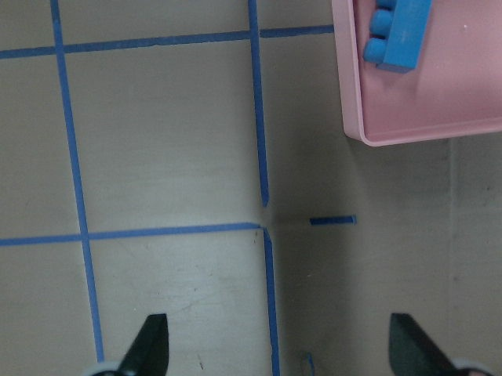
Reaching the blue block at pixel <398, 27> means the fingers travel 147 millimeters right, 209 millimeters up and 270 millimeters forward.
